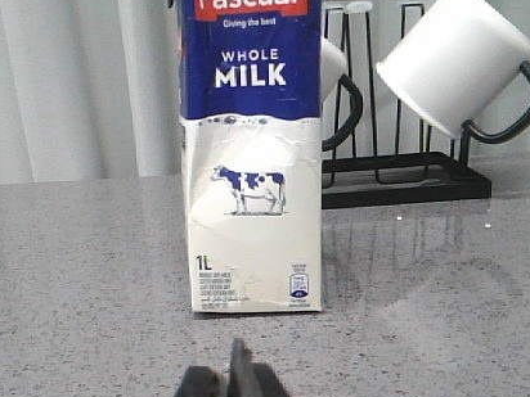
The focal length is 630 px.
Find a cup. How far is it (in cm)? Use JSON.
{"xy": [462, 53], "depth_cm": 47.9}
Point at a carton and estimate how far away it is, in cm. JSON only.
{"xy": [251, 35], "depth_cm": 30.7}
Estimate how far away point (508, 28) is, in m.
0.464
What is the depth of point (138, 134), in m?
0.698
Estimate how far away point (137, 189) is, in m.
0.660
